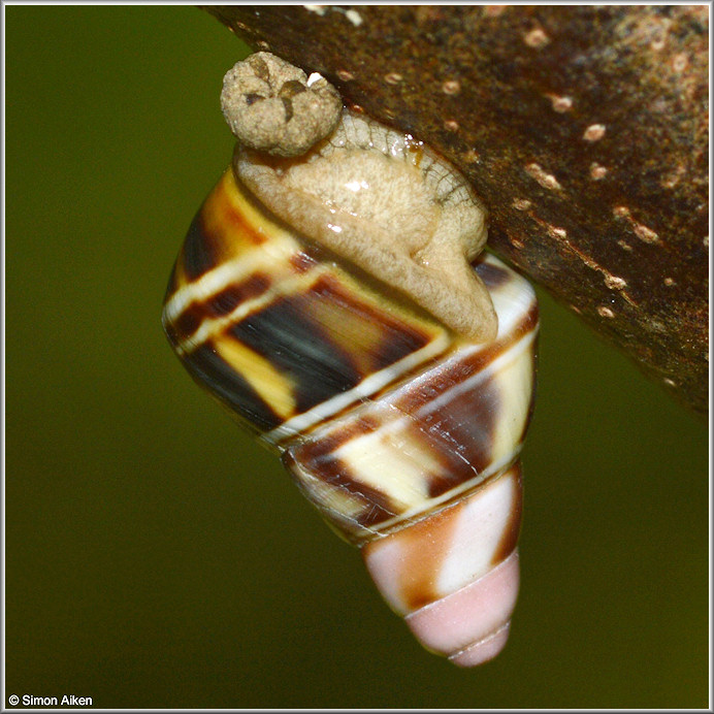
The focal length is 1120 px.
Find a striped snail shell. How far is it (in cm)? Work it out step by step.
Position in the image: (374, 362)
Endpoints: (254, 57), (497, 651)
Apparent size = sqrt((497 - 254)^2 + (651 - 57)^2) = 642 px
Actual size ≈ 4.9 cm
Depth = focal length * actual size / apparent size = 1120 * 4.9 / 642 = 8.5 cm
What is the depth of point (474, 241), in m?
0.086
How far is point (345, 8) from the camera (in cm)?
6.8
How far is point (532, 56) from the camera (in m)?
0.067
